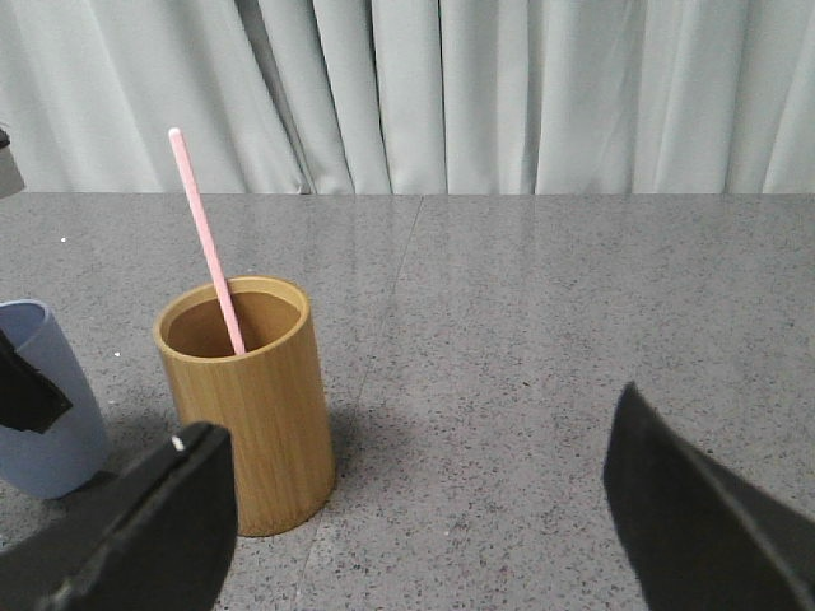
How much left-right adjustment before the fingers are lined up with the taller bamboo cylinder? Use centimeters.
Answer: Left: 8.2 cm.
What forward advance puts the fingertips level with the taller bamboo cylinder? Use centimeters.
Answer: 17.8 cm.
